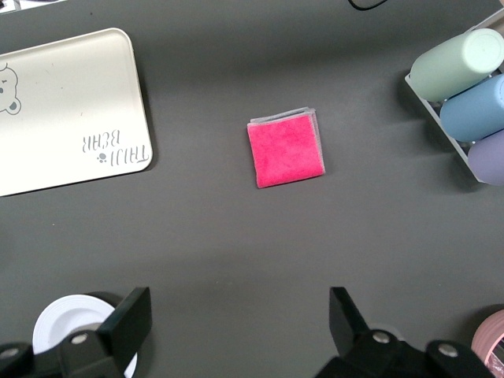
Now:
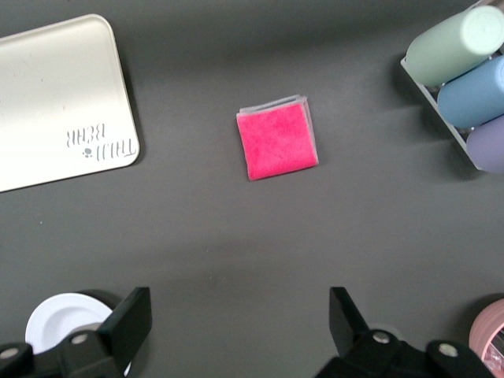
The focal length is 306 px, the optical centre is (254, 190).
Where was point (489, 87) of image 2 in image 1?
[489, 103]
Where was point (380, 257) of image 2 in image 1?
[384, 266]
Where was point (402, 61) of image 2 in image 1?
[407, 78]
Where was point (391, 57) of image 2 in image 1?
[396, 73]
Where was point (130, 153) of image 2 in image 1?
[143, 159]
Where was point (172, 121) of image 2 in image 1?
[184, 129]
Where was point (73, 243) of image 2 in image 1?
[84, 246]
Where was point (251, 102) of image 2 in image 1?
[261, 113]
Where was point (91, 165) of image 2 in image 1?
[105, 170]
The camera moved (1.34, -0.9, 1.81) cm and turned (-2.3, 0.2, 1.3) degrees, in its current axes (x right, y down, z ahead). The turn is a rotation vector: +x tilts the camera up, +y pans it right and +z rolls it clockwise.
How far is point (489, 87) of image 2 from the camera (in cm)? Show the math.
Same point in image 1: (489, 103)
Lens distortion: small
Corrected for the turn = (489, 103) rotated by (2.3, -0.2, -1.3) degrees = (488, 84)
Shift in y = 84 - 87 = -3 px, too small to triangulate
Depth ≈ 35.6 cm
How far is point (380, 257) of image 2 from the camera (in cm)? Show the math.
Same point in image 1: (384, 266)
Lens distortion: small
Corrected for the turn = (384, 266) rotated by (2.3, -0.2, -1.3) degrees = (383, 250)
Shift in y = 250 - 257 = -7 px, too small to triangulate
Depth ≈ 53.2 cm
